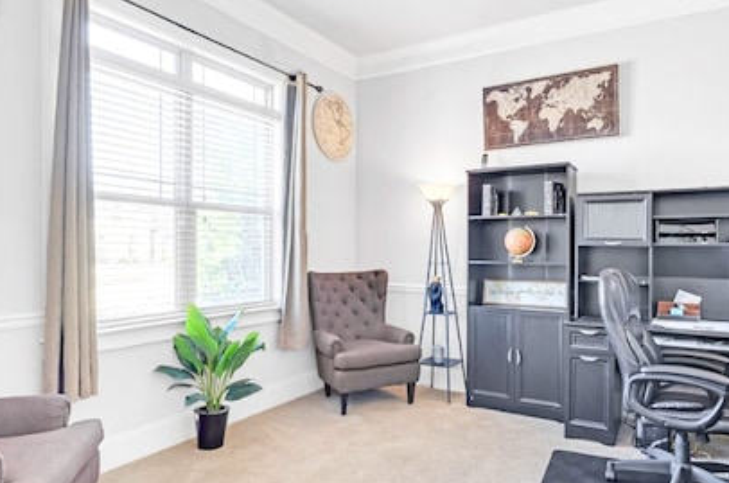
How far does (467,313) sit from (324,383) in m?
1.33

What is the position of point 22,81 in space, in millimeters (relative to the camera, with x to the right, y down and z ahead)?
(-1673, -778, 2694)

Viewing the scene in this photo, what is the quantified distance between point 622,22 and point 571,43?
367 mm

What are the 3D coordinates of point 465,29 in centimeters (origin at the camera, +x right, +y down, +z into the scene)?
(85, -173, 433)

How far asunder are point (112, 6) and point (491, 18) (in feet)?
8.73

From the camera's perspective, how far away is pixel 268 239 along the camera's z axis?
415 cm

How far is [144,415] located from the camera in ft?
10.3

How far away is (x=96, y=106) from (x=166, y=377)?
164cm

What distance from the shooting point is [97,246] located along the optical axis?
3009 mm

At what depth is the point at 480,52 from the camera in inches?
173

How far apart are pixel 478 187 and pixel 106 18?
2.77 meters

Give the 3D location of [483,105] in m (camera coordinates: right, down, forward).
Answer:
(1.01, -1.13, 4.37)

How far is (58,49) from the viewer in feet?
9.25

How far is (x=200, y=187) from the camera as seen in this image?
360 cm

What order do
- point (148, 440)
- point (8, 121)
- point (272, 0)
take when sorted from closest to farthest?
point (8, 121)
point (148, 440)
point (272, 0)

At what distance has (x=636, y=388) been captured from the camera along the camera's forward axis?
2429 mm

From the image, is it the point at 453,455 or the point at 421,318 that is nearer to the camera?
the point at 453,455

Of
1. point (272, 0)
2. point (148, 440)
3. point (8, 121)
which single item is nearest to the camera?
point (8, 121)

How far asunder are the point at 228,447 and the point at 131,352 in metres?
0.82

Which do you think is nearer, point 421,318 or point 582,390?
point 582,390

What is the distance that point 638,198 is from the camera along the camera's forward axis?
3400mm

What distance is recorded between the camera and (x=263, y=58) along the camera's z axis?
13.3ft
